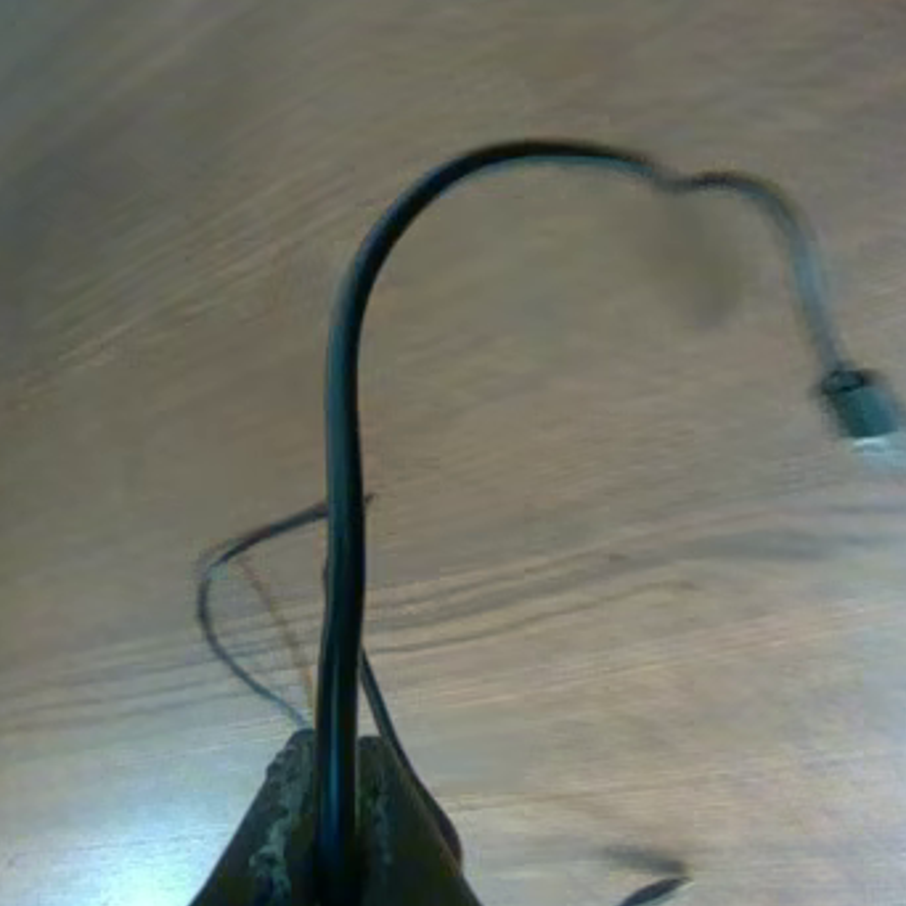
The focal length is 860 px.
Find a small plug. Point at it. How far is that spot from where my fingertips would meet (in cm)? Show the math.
Where the fingertips would meet: at (345, 777), depth ≈ 9.5 cm
Small plug: at (870, 419), depth ≈ 27.6 cm
Ahead = object depth - fingertip depth = 27.6 - 9.5 = 18.1 cm
Right of the fingertips ≈ 16.9 cm
Down from the fingertips ≈ -4.8 cm
Total distance = √(ahead² + right² + down²) = √(18.1² + 16.9² + (-4.8)²) = 25.2 cm
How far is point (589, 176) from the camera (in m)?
0.302
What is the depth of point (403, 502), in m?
0.353
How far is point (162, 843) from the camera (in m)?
0.444
